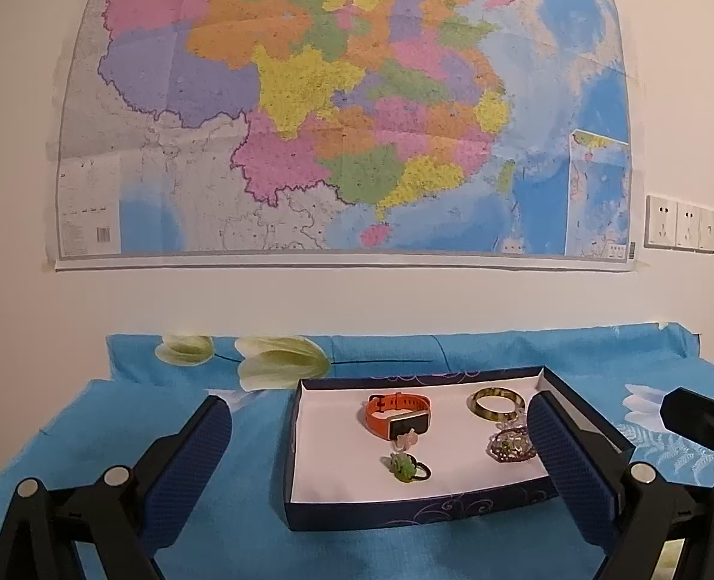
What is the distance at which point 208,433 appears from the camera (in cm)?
9.1

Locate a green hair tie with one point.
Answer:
(408, 468)

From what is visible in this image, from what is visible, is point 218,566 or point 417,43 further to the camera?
point 417,43

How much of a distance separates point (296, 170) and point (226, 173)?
0.293 feet

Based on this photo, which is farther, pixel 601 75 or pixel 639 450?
pixel 601 75

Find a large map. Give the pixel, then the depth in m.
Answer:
(345, 86), 0.405 m

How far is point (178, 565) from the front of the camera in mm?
172

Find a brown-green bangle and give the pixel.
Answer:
(496, 402)

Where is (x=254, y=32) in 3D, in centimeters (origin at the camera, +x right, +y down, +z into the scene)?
(-13.8, -33.3, 38.2)

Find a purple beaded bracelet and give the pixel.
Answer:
(507,444)

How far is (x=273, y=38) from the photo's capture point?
38.5 centimetres

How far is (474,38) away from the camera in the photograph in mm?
393

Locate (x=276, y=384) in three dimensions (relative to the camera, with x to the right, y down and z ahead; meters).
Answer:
(-0.104, 0.121, 0.461)

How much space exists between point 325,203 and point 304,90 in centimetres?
14.7

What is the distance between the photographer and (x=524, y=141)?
0.429 meters

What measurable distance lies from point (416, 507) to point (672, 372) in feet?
1.567

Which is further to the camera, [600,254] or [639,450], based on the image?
[600,254]

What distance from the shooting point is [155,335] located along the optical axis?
0.464m

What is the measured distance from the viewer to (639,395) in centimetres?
35.8

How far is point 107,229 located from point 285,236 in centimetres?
26.9

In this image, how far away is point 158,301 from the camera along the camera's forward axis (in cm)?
45.9

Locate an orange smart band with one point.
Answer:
(396, 413)
